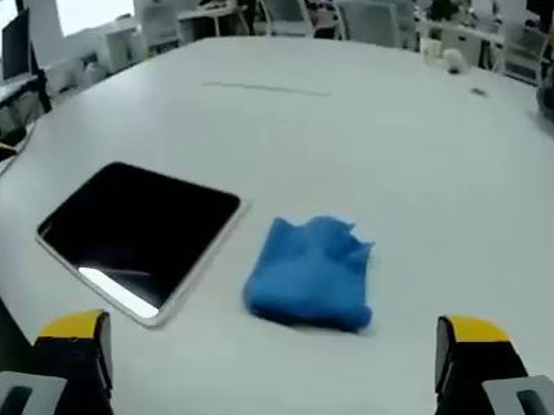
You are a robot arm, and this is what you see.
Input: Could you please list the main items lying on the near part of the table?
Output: A tablet-like device with a black screen and a folded blue cloth.
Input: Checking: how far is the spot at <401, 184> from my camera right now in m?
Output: 0.32 meters
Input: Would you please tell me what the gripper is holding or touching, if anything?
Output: Nothing; the gripper is open and empty.
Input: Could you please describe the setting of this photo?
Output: It looks like an office, with a large white table in front and chairs and desks in the background.
